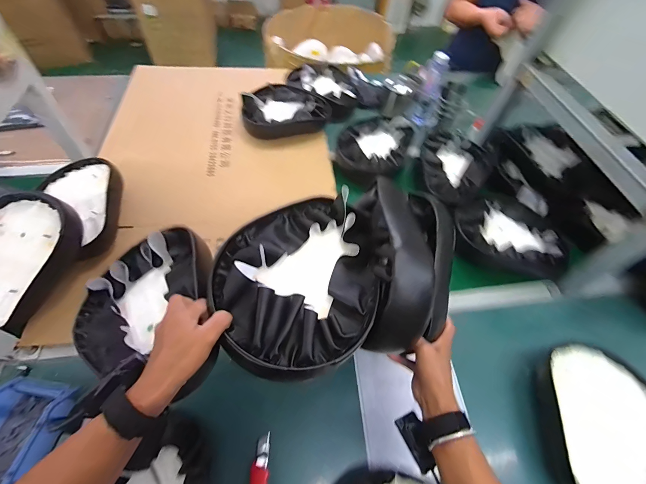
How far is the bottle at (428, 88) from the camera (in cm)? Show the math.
Opposite edges: (440, 50), (420, 126)
Physical size: about 26.7 cm
Size in the image = sqrt((440 - 420)^2 + (126 - 50)^2) = 79 px
Focal length: about 310 px
Depth = focal length * physical size / size in the image = 310 * 26.7 / 79 = 104.8 cm
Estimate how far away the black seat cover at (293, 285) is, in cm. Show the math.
Opposite edges: (296, 202), (296, 380)
Physical size: about 24.6 cm
Size in the image = 380 - 202 = 178 px
Depth = focal length * physical size / size in the image = 310 * 24.6 / 178 = 42.8 cm
